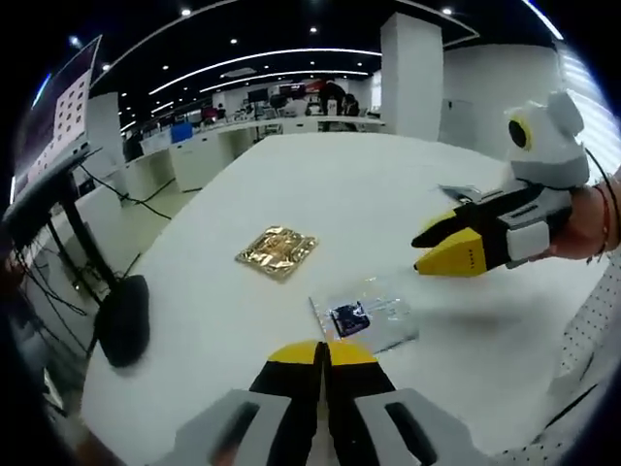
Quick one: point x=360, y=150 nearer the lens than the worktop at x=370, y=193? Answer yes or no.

no

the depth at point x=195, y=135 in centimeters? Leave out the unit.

214.3

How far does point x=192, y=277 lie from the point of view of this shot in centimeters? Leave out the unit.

16.7

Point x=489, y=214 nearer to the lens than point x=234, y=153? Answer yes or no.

yes

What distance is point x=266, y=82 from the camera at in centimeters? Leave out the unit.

414.5

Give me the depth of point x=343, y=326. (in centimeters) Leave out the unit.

13.1

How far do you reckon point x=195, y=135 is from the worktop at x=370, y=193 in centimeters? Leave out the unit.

293.8

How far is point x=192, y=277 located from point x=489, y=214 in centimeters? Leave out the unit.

25.0

